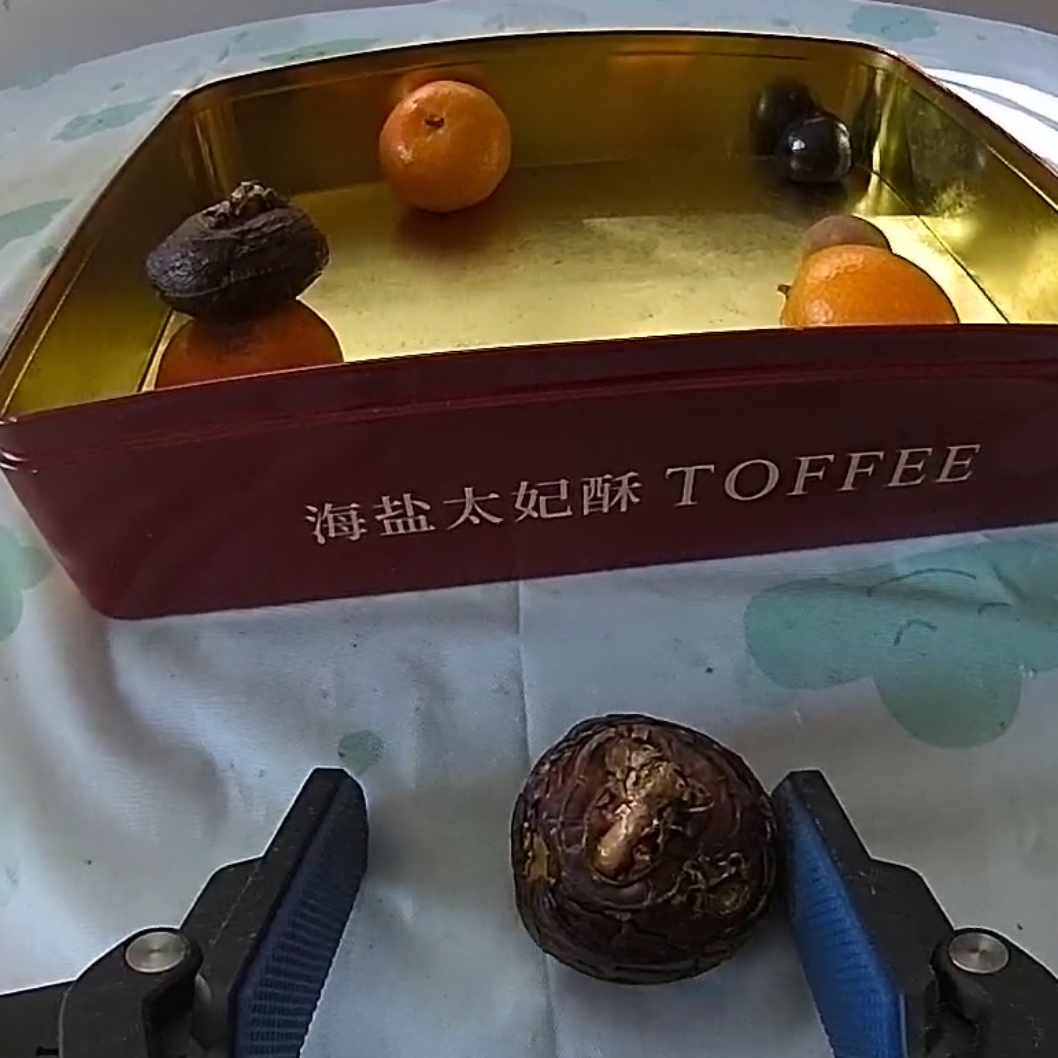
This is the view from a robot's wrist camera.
If the arm slides the small dark fruit at pixel (814,148) to the right in the image, does that move it toward or away from the dark wrinkled fruit at pixel (646,866)?
1: toward
2: away from
2

Nudge the dark wrinkled fruit at pixel (646,866) a little leftward in the picture: are the orange at pixel (448,141) and the dark wrinkled fruit at pixel (646,866) then closer together or further apart?
1: further apart
2: closer together
2

Were the wrist camera rolled upside down about its lens axis, would the small dark fruit at pixel (814,148) show up to the left or right of the orange at pixel (448,141)?
1: left
2: right
1

If a background remover erased everything farther away than the nearer of the small dark fruit at pixel (814,148) and the dark wrinkled fruit at pixel (646,866), would the small dark fruit at pixel (814,148) be erased?
1: no
2: yes
2

